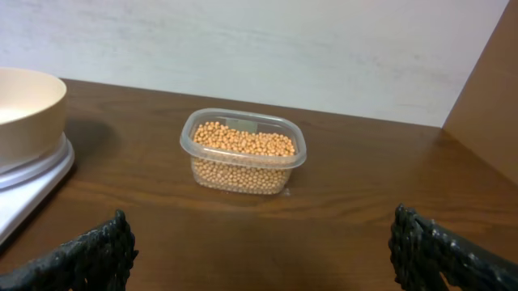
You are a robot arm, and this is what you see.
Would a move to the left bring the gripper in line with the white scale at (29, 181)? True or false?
true
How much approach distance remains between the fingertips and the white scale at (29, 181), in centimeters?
16.4 cm
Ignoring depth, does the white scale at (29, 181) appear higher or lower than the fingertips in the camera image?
higher
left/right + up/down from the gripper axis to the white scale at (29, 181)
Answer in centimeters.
left: 24.5 cm and down: 8.1 cm
